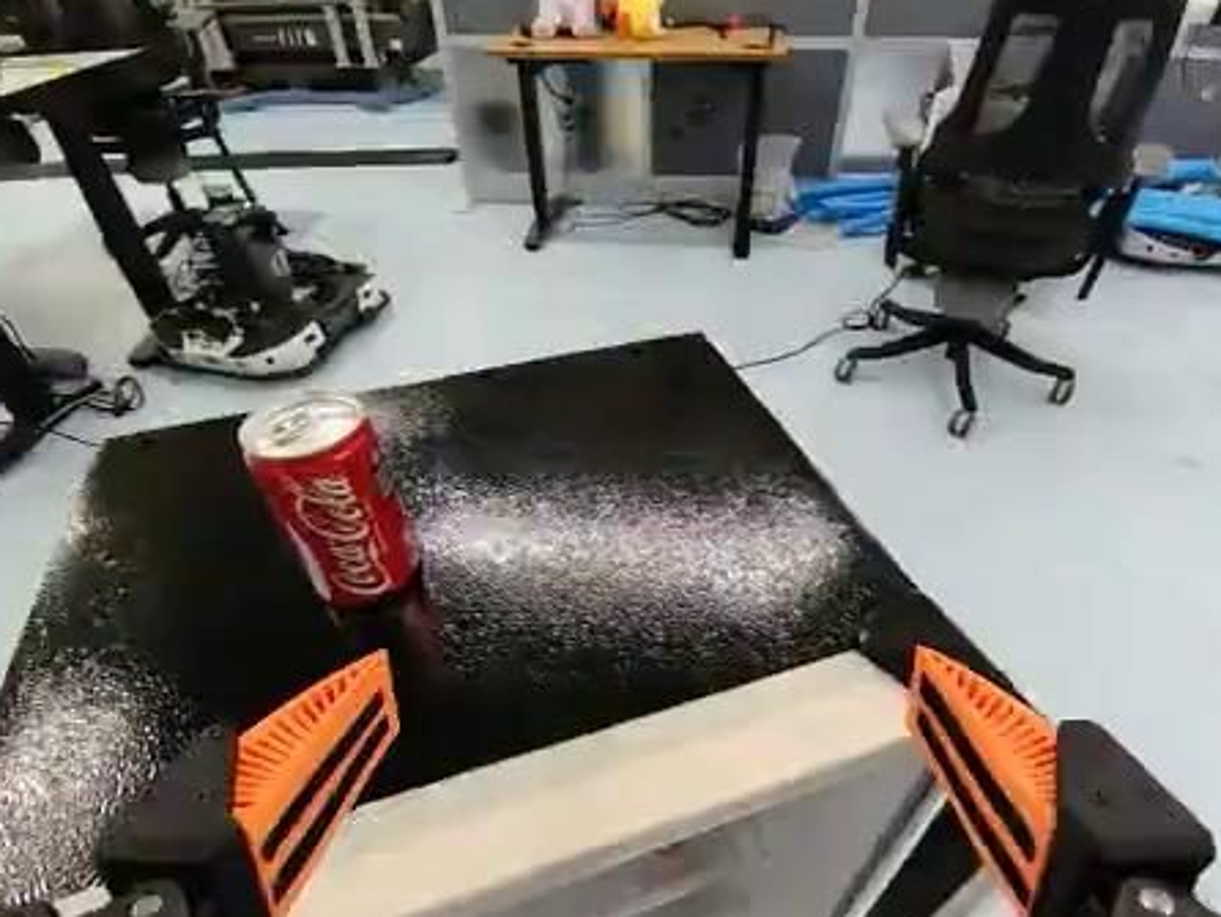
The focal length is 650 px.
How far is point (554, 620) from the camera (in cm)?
34.6
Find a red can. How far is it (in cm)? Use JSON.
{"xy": [310, 453], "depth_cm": 29.1}
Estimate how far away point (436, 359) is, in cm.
210.5
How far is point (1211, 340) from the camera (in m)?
2.170
